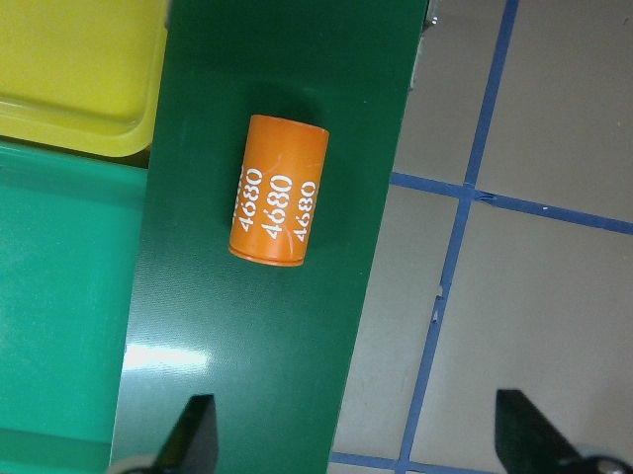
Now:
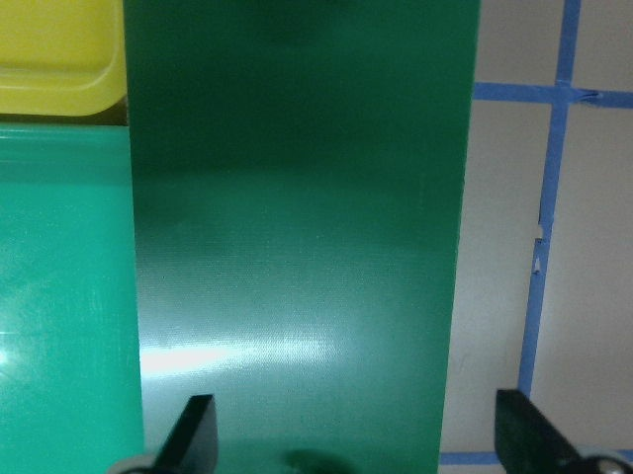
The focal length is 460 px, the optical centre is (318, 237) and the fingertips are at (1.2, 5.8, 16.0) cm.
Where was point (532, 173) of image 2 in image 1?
[439, 246]
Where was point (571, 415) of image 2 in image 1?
[449, 437]
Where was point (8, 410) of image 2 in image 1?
[5, 369]
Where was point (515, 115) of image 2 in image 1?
[431, 202]
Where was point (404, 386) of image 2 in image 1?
[312, 394]
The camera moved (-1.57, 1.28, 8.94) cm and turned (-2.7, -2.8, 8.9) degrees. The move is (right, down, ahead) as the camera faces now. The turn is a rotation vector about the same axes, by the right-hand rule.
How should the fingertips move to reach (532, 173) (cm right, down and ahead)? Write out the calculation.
Match in image 1: (439, 246)
Lens distortion: small
Corrected for the turn = (439, 246) rotated by (2.7, 2.8, -8.9) degrees = (462, 203)
Parallax in x = 462 − 532 = -70 px
Pixels from centre = 462 − 318 = 144 px
Depth = (focal length × move right − pixels from centre × move ahead) ÷ parallax = (460 × (-1.57) − 144 × 8.94) ÷ (-70) = (-722.2 − 1287.36) ÷ (-70) = -2009.56 ÷ (-70) = 28.7 cm
Right of the camera = (x − centre x) × depth ÷ focal length = (532 − 318) × 28.7 ÷ 460 = 13.4 cm
Down from the camera = (y − centre y) × depth ÷ focal length = (173 − 237) × 28.7 ÷ 460 = -4.0 cm
From the fingertips = (right, down, depth) − fingertips = (13.4, -4.0, 28.7) − (1.2, 5.8, 16.0) = (12.2, -9.8, 12.7) cm
Between the fingers? no
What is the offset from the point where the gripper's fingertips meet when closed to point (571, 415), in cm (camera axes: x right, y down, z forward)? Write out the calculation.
Match in image 1: (449, 437)
Lens distortion: small
Corrected for the turn = (449, 437) rotated by (2.7, 2.8, -8.9) degrees = (499, 391)
Parallax in x = 499 − 571 = -72 px
Pixels from centre = 499 − 318 = 181 px
Depth = (focal length × move right − pixels from centre × move ahead) ÷ parallax = (460 × (-1.57) − 181 × 8.94) ÷ (-72) = (-722.2 − 1618.14) ÷ (-72) = -2340.34 ÷ (-72) = 32.5 cm
Right of the camera = (x − centre x) × depth ÷ focal length = (571 − 318) × 32.5 ÷ 460 = 17.9 cm
Down from the camera = (y − centre y) × depth ÷ focal length = (415 − 237) × 32.5 ÷ 460 = 12.6 cm
From the fingertips = (right, down, depth) − fingertips = (17.9, 12.6, 32.5) − (1.2, 5.8, 16.0) = (16.7, 6.8, 16.5) cm
Between the fingers? no
